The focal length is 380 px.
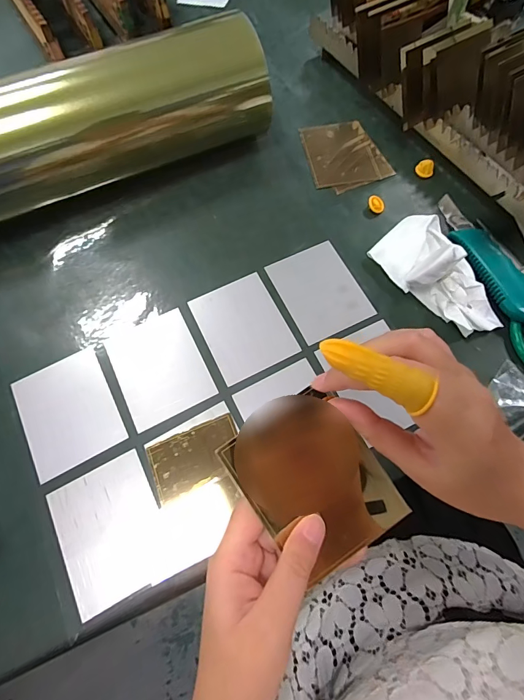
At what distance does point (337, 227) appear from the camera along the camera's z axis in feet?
1.37

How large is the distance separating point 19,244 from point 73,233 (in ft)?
0.20

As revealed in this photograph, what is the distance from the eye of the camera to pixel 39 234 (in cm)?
41.7

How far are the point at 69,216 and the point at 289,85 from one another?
338mm

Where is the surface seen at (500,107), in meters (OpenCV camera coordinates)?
(0.243, -0.249, 0.371)

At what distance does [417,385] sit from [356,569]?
29.0cm

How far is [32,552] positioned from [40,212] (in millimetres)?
348

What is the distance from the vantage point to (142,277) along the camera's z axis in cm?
39.7

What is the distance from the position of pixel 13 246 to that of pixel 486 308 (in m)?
0.50

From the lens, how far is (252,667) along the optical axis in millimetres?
210

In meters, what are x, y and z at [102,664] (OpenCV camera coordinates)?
(-0.364, 0.713, 0.926)

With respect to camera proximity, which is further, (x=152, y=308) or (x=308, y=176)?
(x=308, y=176)

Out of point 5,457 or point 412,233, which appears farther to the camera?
point 412,233

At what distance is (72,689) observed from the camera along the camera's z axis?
2.987 ft

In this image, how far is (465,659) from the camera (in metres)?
0.25

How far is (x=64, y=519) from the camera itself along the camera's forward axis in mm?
325

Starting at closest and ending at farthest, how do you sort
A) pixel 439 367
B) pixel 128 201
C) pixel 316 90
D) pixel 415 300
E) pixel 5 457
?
1. pixel 439 367
2. pixel 5 457
3. pixel 415 300
4. pixel 128 201
5. pixel 316 90

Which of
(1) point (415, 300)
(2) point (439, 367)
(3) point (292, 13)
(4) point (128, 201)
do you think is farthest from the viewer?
(3) point (292, 13)

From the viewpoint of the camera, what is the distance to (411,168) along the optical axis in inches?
17.56

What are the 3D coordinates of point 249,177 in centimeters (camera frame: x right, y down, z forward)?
(-1.5, -20.7, 44.0)

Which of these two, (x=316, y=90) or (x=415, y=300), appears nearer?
(x=415, y=300)

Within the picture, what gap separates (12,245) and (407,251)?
0.43 metres

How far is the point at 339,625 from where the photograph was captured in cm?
36.0
